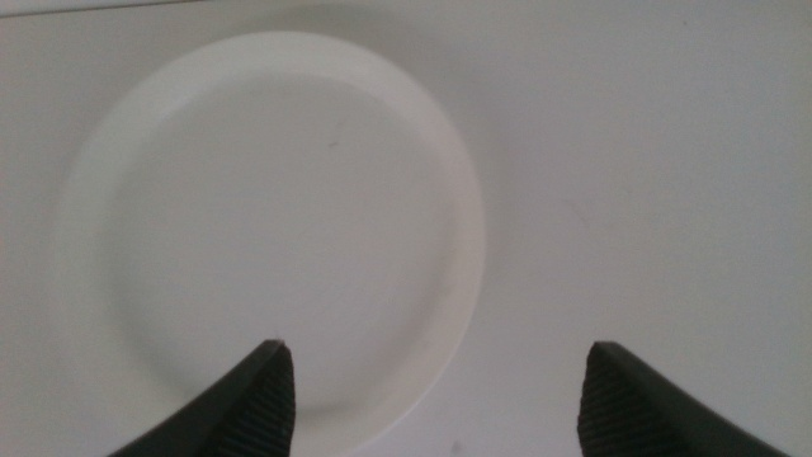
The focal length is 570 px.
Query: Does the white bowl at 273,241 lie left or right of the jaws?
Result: left
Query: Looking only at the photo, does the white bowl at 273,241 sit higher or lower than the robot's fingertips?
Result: higher
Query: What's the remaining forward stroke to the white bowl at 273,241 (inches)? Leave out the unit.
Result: 5.6
